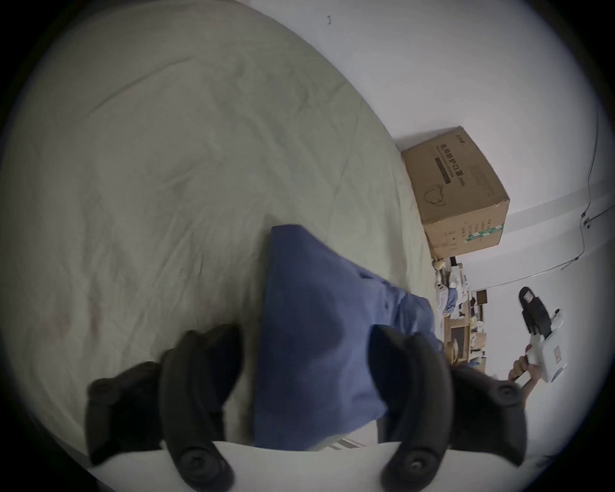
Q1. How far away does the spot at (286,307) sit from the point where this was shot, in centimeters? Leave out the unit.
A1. 11.4

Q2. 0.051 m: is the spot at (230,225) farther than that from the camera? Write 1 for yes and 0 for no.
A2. 1

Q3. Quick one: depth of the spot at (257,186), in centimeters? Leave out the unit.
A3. 13.6

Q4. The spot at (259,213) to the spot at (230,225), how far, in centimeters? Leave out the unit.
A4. 2.7

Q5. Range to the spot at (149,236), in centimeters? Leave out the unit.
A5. 7.4

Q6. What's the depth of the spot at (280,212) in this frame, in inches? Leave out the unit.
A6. 5.8

